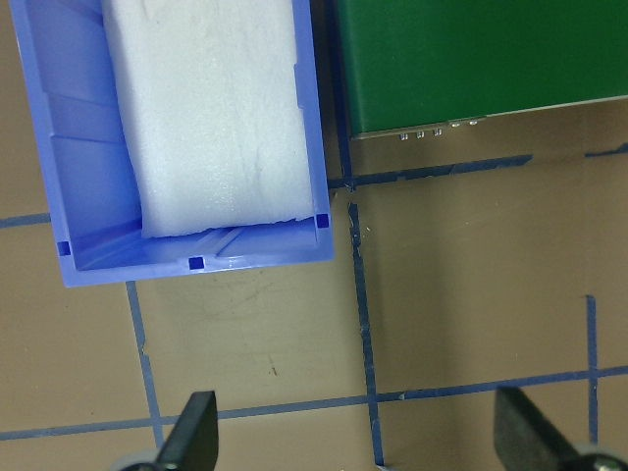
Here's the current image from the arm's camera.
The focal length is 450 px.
Is the spot at pixel (x=357, y=314) at less than 0.3 metres from the camera? Answer: No.
Depth reading at the spot at pixel (x=214, y=130)? Answer: Roughly 0.403 metres.
From the camera's viewpoint, is the spot at pixel (x=244, y=110) closer in than the spot at pixel (x=15, y=400)? Answer: Yes.
Which object has the greater depth, the spot at pixel (x=433, y=368) or the spot at pixel (x=410, y=45)? Answer: The more distant is the spot at pixel (x=433, y=368).
The spot at pixel (x=357, y=314) and the spot at pixel (x=433, y=368): distance? Answer: Around 0.103 metres.
camera to the spot at pixel (x=515, y=347) distance pls Answer: It's 0.490 metres away.
If you measured straight from the spot at pixel (x=244, y=110) to the spot at pixel (x=410, y=45) with a ruler, what would you get? Answer: About 0.149 metres.
